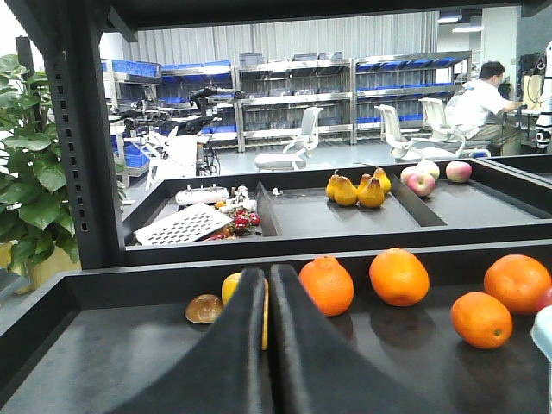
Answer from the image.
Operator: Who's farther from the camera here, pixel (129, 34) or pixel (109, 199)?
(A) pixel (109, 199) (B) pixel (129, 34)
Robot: B
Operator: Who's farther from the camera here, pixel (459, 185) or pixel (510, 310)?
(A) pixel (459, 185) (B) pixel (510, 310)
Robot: A
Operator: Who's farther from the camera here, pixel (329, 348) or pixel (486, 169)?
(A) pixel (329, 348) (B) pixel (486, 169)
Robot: B
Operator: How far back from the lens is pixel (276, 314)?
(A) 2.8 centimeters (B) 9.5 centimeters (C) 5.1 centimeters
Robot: B
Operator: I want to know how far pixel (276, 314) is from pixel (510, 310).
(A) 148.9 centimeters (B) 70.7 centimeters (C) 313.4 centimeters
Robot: B
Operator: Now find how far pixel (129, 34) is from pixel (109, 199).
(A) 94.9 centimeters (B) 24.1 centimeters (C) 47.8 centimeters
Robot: C
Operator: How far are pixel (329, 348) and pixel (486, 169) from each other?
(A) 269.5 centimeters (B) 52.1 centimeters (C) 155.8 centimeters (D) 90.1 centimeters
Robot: C
